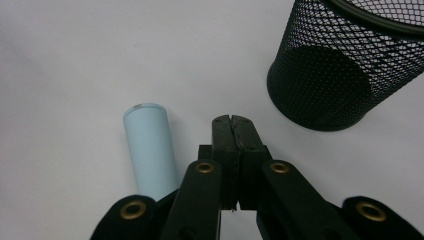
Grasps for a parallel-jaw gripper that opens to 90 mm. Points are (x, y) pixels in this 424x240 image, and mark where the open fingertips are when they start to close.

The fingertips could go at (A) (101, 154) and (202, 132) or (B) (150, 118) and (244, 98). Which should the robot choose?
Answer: A

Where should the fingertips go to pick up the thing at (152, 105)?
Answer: [[119, 163], [189, 143]]

